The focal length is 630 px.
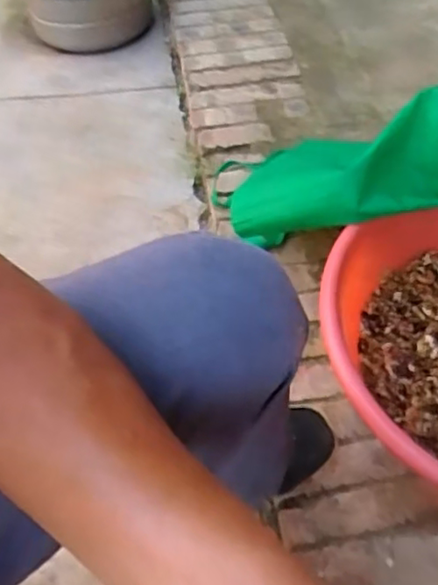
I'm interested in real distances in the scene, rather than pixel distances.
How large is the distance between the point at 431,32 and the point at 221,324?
3.974 feet

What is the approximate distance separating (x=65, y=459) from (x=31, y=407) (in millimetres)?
29

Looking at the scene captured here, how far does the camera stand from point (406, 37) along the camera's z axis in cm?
132.0

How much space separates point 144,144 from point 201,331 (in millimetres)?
895

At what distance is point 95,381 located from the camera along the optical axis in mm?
316

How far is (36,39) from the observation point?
1359 mm

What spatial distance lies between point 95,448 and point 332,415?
0.577 meters

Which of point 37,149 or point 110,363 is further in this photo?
point 37,149

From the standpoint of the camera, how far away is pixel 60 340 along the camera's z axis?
32.0 cm

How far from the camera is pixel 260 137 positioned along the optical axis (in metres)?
1.138

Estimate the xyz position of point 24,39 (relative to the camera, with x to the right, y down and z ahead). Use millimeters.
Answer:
(-437, -565, 1367)

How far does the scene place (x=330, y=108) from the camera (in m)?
1.190

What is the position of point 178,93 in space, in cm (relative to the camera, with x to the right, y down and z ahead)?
(-8.4, -40.9, 126.1)

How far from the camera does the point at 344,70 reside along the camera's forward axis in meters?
1.239

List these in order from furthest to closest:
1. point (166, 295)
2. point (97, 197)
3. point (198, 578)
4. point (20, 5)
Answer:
1. point (20, 5)
2. point (97, 197)
3. point (166, 295)
4. point (198, 578)

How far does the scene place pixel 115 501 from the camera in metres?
0.290

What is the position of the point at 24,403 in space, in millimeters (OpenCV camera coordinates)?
(-91, 51, 300)

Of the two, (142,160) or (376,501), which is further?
(142,160)

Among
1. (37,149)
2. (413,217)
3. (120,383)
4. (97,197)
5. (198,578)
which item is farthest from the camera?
(37,149)

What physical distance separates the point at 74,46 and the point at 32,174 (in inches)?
13.32

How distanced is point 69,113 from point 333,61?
1.803 feet

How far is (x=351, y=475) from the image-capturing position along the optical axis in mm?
787

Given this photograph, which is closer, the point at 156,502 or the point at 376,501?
the point at 156,502
